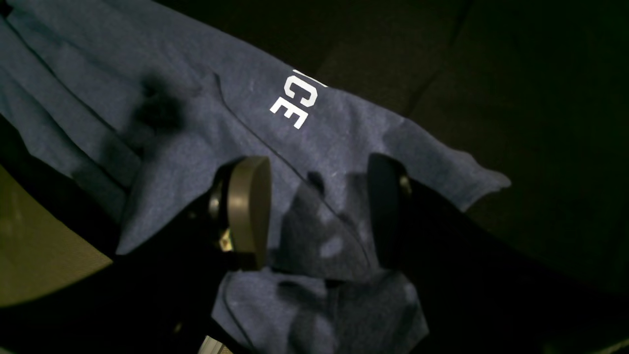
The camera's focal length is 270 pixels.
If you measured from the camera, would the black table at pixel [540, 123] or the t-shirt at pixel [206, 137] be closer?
That would be the t-shirt.
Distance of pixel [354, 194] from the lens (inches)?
Maybe 7.0 inches.
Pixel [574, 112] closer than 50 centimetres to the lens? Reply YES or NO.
YES
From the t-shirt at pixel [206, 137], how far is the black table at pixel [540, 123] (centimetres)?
It comes to 29.8 centimetres.
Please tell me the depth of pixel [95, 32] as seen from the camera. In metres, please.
Roughly 0.205 metres from the viewpoint.
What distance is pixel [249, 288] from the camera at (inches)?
Approximately 6.8 inches.
